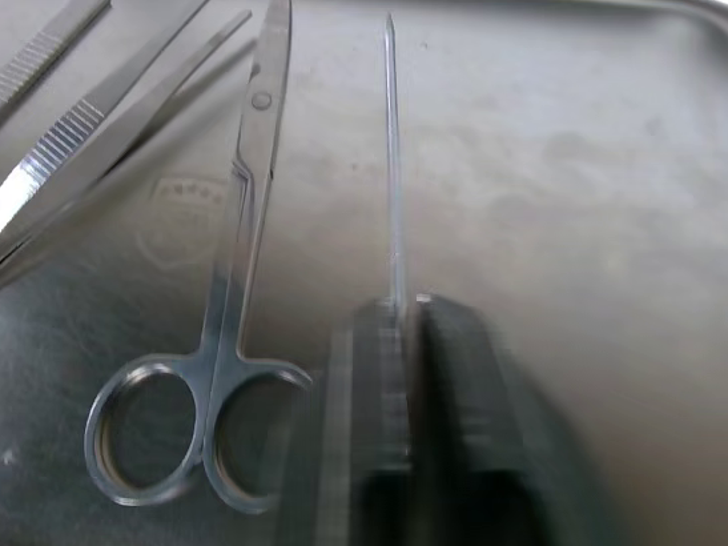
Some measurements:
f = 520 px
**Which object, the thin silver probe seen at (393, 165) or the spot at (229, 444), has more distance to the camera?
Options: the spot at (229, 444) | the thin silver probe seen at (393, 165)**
the thin silver probe seen at (393, 165)

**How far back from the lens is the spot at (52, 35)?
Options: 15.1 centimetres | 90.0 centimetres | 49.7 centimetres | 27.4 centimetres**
15.1 centimetres

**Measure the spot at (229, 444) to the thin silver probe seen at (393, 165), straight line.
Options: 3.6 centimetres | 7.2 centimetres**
7.2 centimetres

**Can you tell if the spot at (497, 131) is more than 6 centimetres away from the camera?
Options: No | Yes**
Yes

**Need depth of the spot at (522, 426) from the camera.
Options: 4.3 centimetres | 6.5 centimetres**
6.5 centimetres

